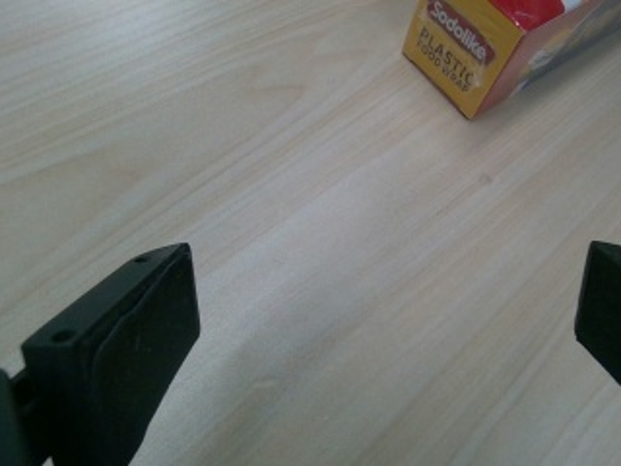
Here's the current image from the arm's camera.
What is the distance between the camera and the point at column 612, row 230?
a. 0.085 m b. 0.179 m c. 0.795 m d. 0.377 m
b
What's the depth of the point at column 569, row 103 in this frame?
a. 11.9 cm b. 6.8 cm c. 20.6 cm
c
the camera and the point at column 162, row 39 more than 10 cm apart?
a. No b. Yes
b
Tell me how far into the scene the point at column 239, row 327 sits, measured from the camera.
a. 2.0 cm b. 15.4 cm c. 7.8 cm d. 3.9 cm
b
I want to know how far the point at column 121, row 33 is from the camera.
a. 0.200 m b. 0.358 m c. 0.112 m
a
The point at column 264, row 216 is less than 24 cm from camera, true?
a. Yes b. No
a
